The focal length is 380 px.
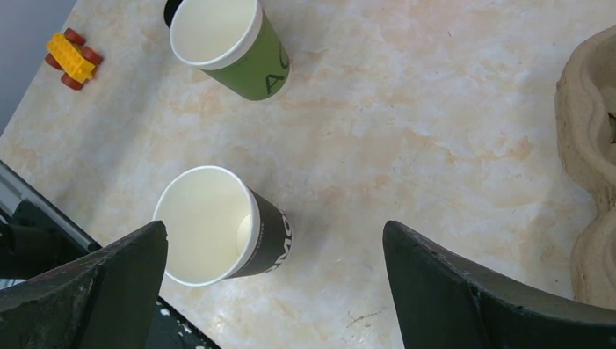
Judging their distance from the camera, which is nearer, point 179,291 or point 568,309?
point 568,309

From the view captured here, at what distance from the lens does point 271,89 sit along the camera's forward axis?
38.4 cm

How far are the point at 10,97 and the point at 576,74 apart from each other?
30.72 inches

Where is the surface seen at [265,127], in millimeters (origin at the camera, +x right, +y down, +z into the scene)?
(-46, -51, 405)

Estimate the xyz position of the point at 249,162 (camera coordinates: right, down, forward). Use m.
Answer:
(-0.063, -0.013, 0.401)

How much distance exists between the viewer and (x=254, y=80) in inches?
14.13

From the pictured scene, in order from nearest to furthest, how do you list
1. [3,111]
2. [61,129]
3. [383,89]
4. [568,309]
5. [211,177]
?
[568,309], [211,177], [383,89], [61,129], [3,111]

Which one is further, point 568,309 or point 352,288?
point 352,288

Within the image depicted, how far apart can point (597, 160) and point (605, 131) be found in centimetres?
3.0

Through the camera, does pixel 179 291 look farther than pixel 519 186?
Yes

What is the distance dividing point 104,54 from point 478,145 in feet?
1.680

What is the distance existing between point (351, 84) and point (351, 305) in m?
0.209

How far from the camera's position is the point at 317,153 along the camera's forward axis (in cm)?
37.6

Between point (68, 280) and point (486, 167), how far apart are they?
1.023 ft

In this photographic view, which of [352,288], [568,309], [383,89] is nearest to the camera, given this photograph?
[568,309]

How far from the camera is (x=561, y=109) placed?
251 mm

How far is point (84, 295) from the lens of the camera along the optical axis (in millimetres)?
83

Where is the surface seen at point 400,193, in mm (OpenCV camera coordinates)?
(80, 17, 338)

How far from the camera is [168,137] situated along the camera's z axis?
45.0 cm

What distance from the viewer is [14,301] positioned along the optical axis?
6.8cm

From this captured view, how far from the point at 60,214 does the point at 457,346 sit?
1.750ft

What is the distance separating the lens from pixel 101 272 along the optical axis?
0.090 metres

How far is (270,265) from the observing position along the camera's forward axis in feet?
1.054
